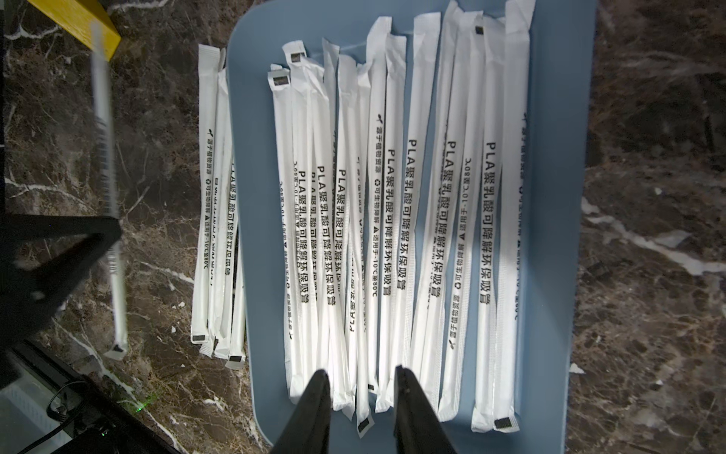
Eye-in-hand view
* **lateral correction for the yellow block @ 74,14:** Left.
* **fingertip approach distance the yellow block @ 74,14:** 0.215 m.
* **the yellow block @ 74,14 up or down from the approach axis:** Up.
